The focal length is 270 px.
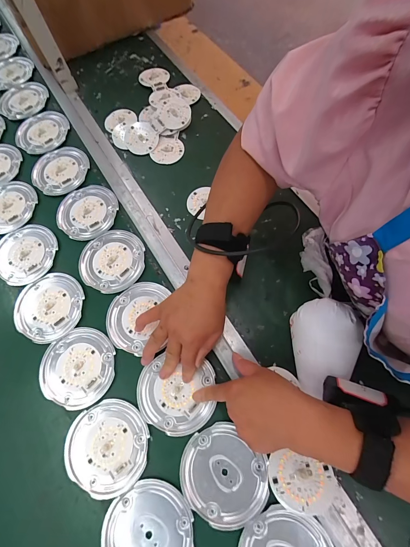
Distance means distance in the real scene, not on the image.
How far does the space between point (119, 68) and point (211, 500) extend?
2.597 feet

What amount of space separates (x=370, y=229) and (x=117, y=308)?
0.340 m

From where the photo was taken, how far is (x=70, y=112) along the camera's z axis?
0.547m

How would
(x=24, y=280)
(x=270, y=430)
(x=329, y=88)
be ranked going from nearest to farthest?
(x=329, y=88)
(x=270, y=430)
(x=24, y=280)

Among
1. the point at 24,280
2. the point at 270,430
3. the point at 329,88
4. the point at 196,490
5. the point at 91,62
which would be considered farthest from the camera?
the point at 91,62

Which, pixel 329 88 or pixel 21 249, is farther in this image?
pixel 21 249

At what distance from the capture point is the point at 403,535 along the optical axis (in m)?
0.301

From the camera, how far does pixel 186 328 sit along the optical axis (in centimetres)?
31.8

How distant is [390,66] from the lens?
161 millimetres

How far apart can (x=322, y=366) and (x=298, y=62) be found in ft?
1.037

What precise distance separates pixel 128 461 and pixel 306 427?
0.761ft

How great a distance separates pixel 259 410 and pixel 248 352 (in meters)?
0.108

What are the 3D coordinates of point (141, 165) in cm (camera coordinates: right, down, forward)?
(-11.6, -19.9, 49.5)

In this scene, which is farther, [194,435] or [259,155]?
[194,435]

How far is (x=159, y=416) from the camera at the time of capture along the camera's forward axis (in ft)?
1.162

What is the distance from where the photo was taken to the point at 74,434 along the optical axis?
0.355 metres

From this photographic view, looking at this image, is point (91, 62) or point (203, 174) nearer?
point (203, 174)

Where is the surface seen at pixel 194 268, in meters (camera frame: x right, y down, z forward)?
(-0.012, -0.006, 0.332)

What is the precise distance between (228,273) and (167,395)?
18.6 cm

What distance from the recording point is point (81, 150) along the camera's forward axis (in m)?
0.512

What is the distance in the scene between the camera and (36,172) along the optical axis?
19.27 inches

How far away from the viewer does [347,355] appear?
0.322 metres

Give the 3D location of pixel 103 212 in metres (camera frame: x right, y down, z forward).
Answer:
(-0.176, -0.106, 0.466)
